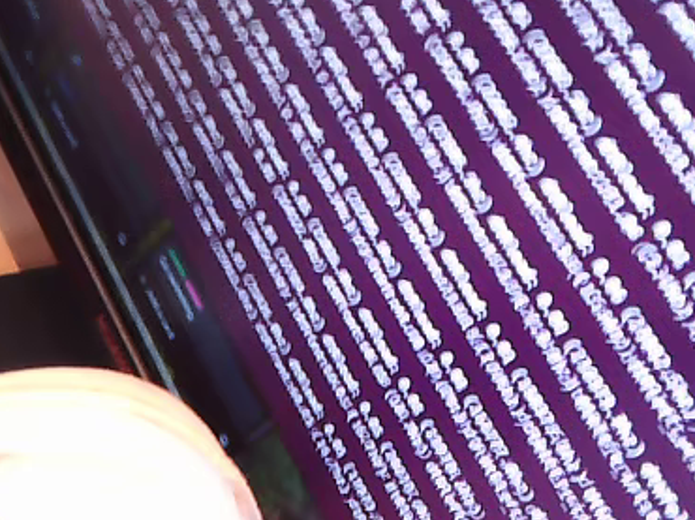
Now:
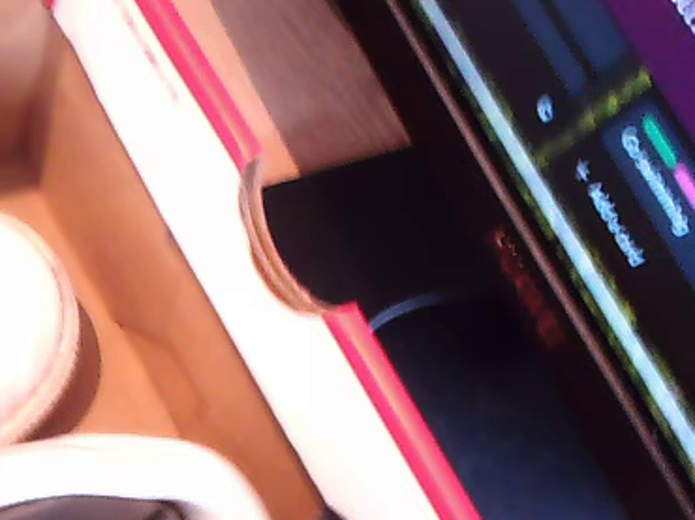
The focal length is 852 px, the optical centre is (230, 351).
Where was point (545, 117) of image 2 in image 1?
[123, 243]
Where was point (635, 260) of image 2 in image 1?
[171, 336]
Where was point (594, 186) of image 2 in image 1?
[148, 288]
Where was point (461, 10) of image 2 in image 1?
[76, 170]
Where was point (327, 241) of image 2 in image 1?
[28, 324]
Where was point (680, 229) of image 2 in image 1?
[190, 317]
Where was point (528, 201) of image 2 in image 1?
[117, 297]
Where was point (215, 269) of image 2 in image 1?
out of view
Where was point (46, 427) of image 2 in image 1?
out of view
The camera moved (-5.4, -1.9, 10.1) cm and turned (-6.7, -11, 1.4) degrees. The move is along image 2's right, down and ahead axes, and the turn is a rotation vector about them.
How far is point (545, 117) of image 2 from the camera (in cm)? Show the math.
Same point in image 1: (123, 243)
Lens distortion: small
Corrected for the turn = (123, 243) rotated by (6.7, 11, -1.4) degrees = (283, 141)
Disparity in x = 283 - 545 = -262 px
Pixels from centre = 283 - 230 = 53 px
Depth = (focal length × move right - pixels from centre × move ahead) / disparity = (852 × (-5.4) - 53 × 10.1) / (-262) = (-4600.8 - 535.3) / (-262) = -5136.1 / (-262) = 19.6 cm
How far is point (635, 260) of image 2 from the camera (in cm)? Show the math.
Same point in image 1: (171, 336)
Lens distortion: small
Corrected for the turn = (171, 336) rotated by (6.7, 11, -1.4) degrees = (334, 234)
Disparity in x = 334 - 635 = -301 px
Pixels from centre = 334 - 230 = 104 px
Depth = (focal length × move right - pixels from centre × move ahead) / disparity = (852 × (-5.4) - 104 × 10.1) / (-301) = (-4600.8 - 1050.4) / (-301) = -5651.2 / (-301) = 18.8 cm
